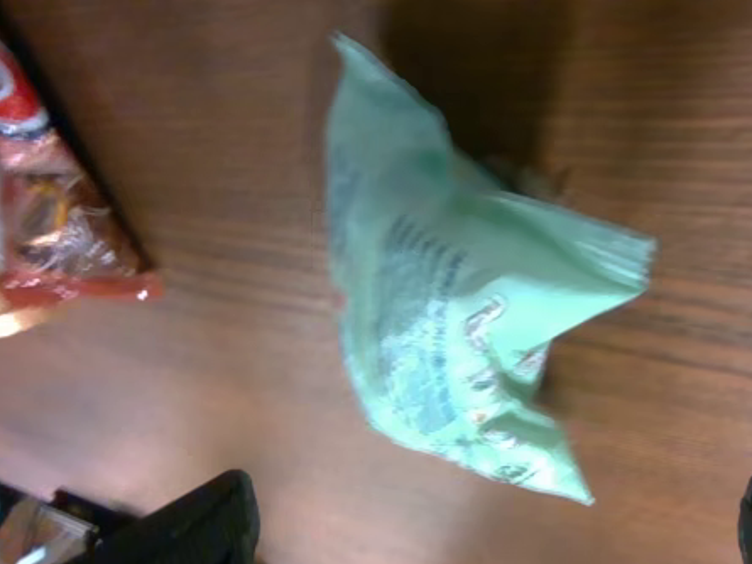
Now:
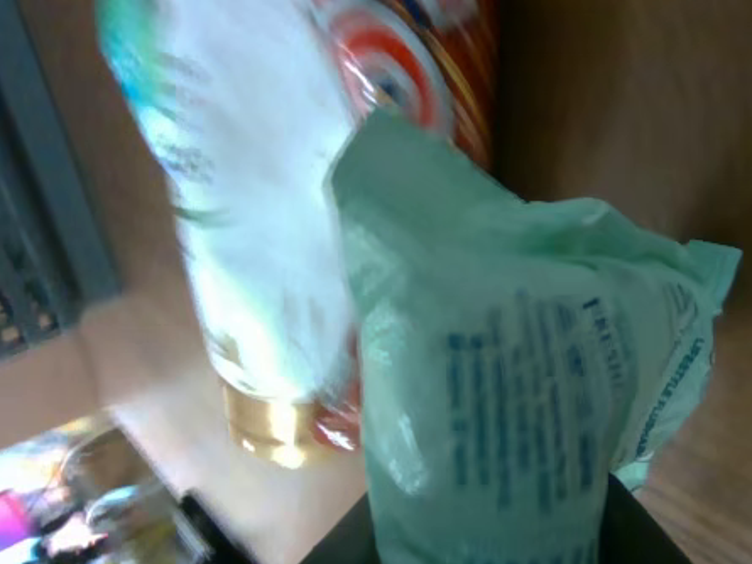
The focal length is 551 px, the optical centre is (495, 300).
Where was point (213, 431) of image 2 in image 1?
[33, 405]
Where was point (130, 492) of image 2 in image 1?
[46, 551]
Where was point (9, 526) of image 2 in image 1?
out of view
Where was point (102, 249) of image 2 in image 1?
out of view
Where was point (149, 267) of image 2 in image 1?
out of view
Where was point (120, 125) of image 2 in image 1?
out of view
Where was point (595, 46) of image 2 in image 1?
out of view
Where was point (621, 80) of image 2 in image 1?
out of view
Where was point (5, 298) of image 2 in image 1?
out of view
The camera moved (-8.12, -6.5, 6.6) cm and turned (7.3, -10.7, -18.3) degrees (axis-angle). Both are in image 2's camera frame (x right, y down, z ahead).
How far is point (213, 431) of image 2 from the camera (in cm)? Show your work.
In image 1: (33, 405)
Lens distortion: small
Corrected for the turn = (33, 405) rotated by (-7.3, 10.7, 18.3) degrees = (162, 340)
Disparity in y = 340 - 431 = -91 px
Pixels from centre = 340 - 300 = 40 px
Depth = (focal length · move down - pixels from centre · move ahead) / disparity = (551 · (-6.5) - 40 · 6.6) / (-91) = (-3581.5 - 264) / (-91) = -3845.5 / (-91) = 42.3 cm
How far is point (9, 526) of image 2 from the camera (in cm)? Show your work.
In image 1: out of view, so can't triangulate
Depth by eye ≈ 184.8 cm
